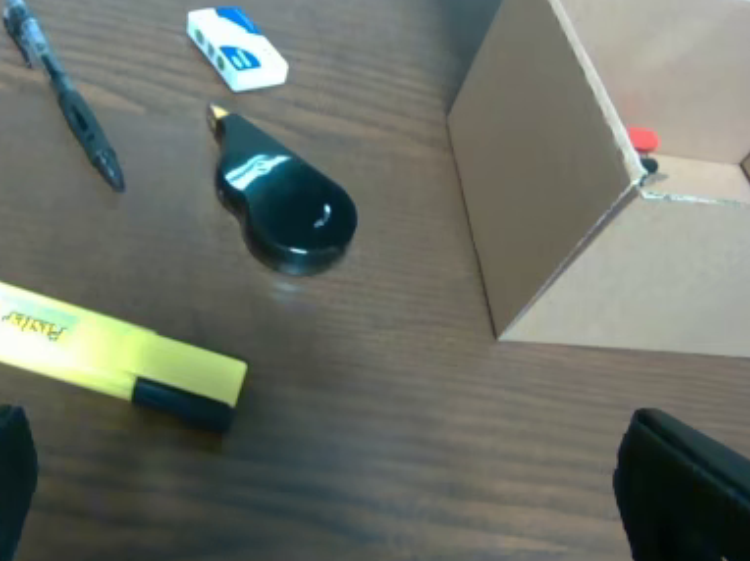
claw tip to the eraser at (244, 57) distance (cm): 25
in-plane offset from the tool axis to the pen at (16, 18) (cm; use signs: + is right and up): (-15, +2)
the pen at (16, 18) forward offset from fingertips along the gripper's pointing direction (cm): 25
